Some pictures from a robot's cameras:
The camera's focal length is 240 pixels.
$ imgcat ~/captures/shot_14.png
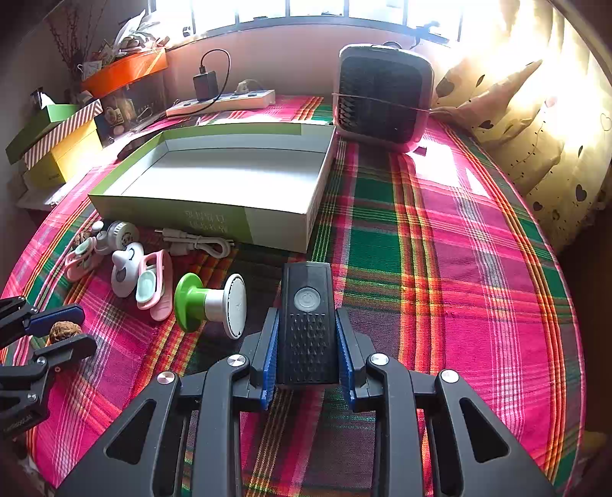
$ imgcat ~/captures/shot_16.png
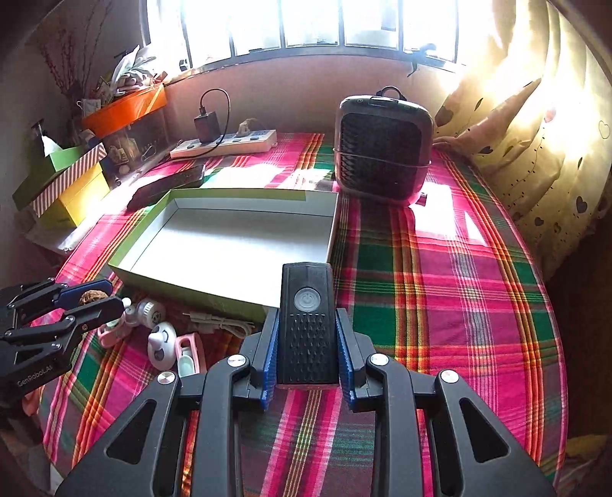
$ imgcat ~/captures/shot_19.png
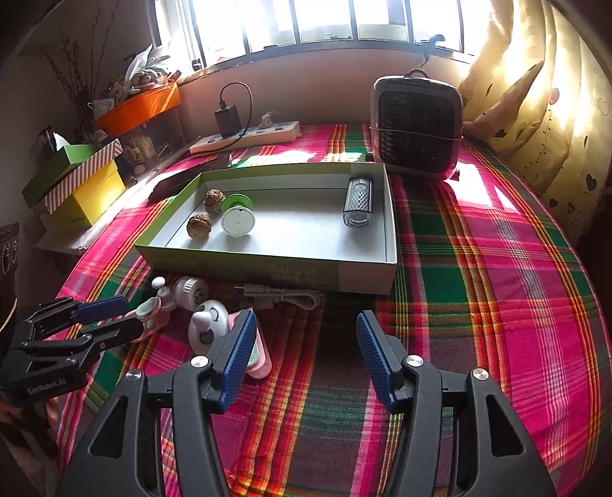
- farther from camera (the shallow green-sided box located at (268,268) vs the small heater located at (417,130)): the small heater
